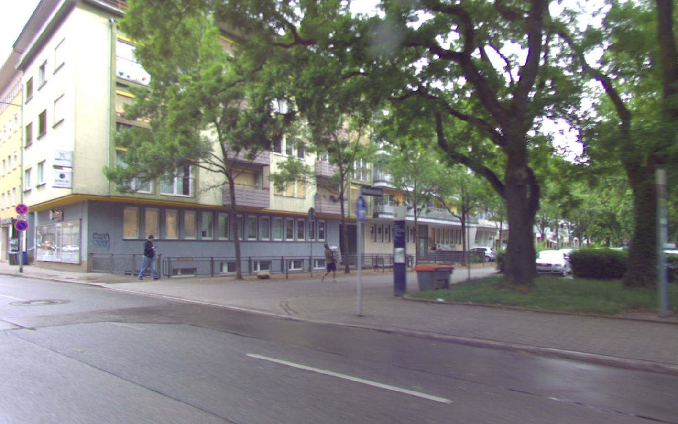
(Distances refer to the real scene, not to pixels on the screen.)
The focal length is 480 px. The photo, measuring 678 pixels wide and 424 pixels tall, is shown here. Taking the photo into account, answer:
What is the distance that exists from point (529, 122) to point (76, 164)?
19940 millimetres

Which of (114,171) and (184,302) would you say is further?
(114,171)

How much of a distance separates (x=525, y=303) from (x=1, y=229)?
4590 centimetres

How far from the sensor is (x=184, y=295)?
48.3ft

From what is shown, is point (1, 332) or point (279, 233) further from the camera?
point (279, 233)

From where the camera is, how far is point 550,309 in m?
10.4

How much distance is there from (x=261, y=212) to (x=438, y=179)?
39.0 feet

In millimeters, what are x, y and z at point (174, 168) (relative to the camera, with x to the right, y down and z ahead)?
(-6384, -1629, 18279)

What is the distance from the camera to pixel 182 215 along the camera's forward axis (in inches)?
1117

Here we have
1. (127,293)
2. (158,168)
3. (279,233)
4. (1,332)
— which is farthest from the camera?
(279,233)

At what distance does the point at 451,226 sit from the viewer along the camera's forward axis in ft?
184

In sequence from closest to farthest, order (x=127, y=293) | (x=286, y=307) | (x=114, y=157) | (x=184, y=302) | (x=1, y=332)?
(x=1, y=332), (x=286, y=307), (x=184, y=302), (x=127, y=293), (x=114, y=157)

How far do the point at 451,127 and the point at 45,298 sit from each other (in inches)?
719

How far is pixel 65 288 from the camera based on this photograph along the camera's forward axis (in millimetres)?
17221

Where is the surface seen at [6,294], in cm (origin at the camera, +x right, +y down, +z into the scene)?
(-1033, 248, 1424)

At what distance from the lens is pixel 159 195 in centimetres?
2590

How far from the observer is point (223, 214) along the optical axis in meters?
30.9

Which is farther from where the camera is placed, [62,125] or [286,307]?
[62,125]

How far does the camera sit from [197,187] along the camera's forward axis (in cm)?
2787

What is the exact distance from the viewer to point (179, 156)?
16899mm

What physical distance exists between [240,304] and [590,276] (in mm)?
12819

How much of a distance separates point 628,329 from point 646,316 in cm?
142

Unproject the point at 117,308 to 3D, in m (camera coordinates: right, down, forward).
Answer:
(-5.45, 2.29, 11.38)
